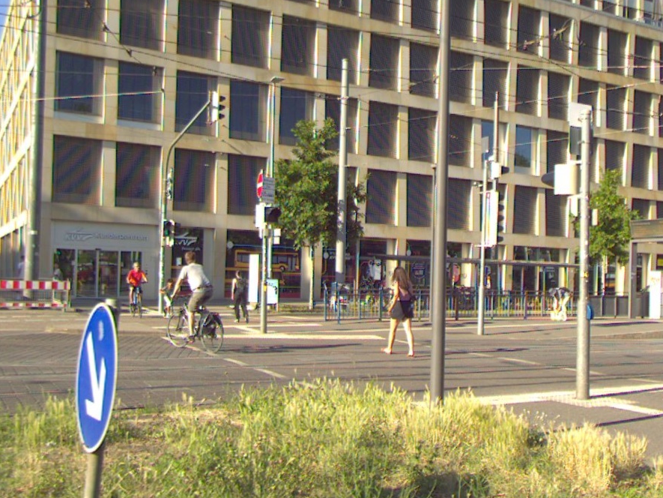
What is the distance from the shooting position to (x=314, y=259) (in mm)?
40201

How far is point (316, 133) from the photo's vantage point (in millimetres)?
32907

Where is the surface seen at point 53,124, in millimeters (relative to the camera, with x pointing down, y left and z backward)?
(-5448, 12611, -34140)

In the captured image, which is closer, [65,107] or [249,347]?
[249,347]

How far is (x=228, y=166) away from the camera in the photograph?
126 feet

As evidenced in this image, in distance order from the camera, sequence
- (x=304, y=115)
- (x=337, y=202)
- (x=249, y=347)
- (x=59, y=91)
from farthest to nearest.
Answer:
1. (x=304, y=115)
2. (x=59, y=91)
3. (x=337, y=202)
4. (x=249, y=347)

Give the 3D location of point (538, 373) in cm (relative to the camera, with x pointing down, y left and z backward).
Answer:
(187, -326, -1147)

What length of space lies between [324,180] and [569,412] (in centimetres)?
2512

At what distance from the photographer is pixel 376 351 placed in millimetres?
14268

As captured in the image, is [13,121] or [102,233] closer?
[102,233]

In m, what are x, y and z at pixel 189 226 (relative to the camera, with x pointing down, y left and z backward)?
(-1.27, 8.31, -43.55)

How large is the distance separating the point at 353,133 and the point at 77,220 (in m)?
15.5

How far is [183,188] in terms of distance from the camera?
3722 cm

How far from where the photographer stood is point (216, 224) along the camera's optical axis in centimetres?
3758

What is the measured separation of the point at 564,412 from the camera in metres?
7.81

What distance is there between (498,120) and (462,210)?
627 cm

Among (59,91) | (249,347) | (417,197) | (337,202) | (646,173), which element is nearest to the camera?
(249,347)

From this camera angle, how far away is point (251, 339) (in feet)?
53.5

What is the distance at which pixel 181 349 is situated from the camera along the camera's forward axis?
1387 centimetres

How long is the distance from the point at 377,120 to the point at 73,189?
1719cm

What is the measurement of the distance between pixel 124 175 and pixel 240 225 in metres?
6.15

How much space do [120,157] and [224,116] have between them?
221 inches

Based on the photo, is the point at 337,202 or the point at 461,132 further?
the point at 461,132
